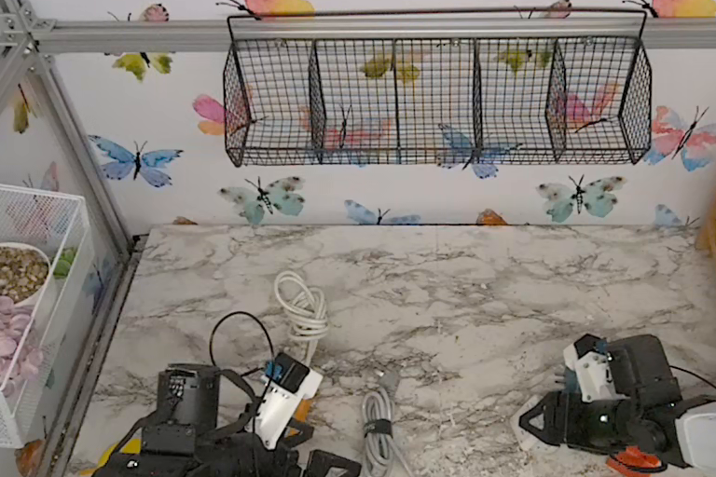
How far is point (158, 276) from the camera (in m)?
1.190
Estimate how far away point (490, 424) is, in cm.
100.2
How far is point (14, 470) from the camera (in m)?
0.975
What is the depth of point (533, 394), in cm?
103.3
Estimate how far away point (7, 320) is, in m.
0.655
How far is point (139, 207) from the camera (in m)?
1.219
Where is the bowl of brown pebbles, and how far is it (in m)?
(20, 274), 0.712 m
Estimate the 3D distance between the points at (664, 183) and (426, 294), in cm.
43.9
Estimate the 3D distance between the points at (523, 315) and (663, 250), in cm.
29.2
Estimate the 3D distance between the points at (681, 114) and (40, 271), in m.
0.919
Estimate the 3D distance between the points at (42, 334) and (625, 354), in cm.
61.5
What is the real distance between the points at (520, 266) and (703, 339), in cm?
31.3
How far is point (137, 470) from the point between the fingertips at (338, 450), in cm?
25.7
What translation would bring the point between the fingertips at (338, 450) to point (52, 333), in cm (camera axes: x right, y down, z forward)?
-28.0, -13.6, -8.3
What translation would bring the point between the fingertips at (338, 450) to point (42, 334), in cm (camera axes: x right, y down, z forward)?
-28.4, -13.4, -9.5
